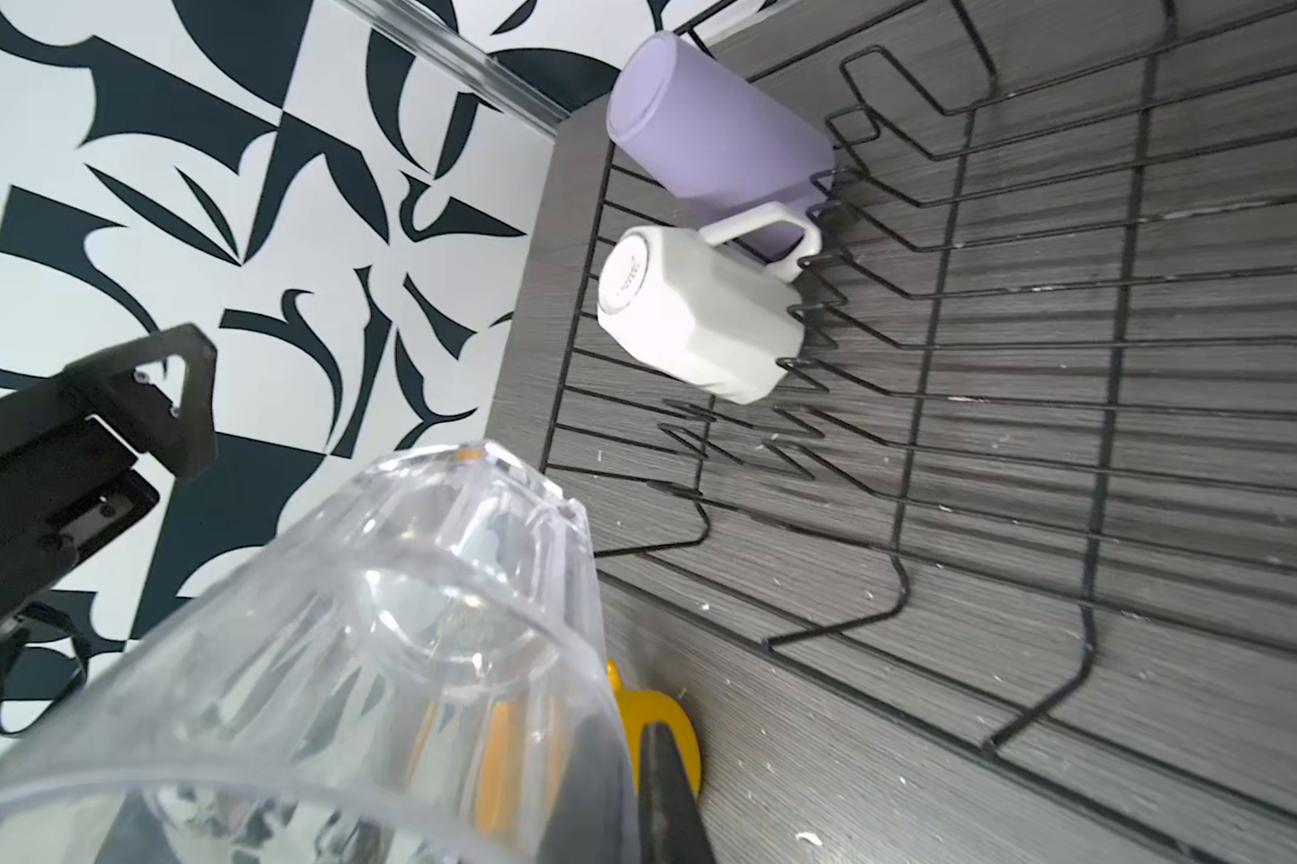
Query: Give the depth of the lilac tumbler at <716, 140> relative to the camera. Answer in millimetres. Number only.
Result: 325
